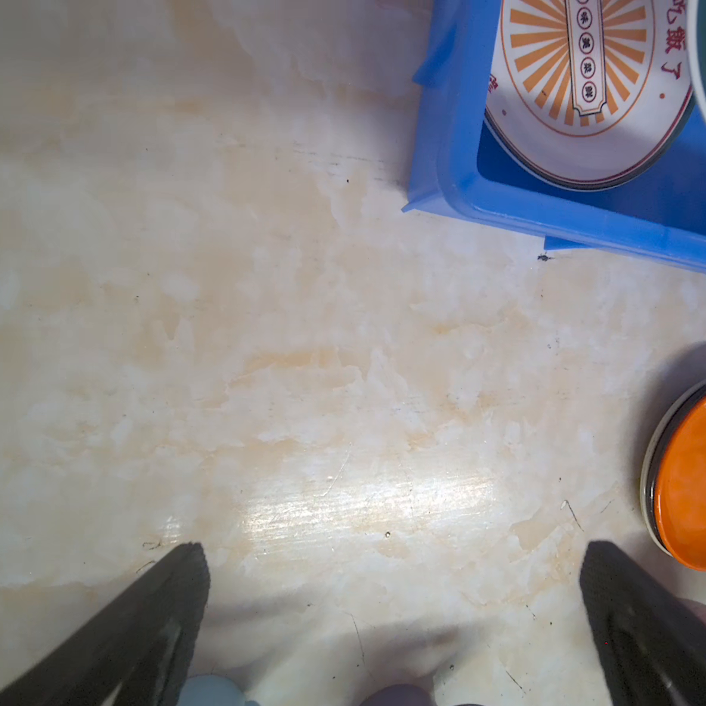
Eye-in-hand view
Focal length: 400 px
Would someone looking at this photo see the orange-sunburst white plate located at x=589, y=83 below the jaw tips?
No.
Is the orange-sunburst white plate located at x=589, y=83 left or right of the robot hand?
Easy: right.
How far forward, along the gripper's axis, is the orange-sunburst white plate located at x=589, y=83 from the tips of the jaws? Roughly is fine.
About 24 cm along the axis.
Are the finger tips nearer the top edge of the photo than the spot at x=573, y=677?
Yes.
